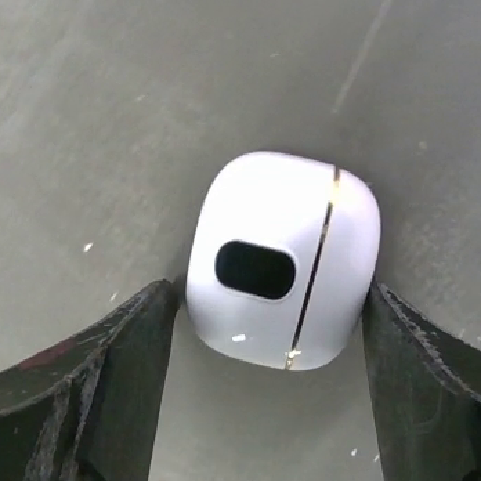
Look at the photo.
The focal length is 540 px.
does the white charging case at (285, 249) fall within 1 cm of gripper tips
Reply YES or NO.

NO

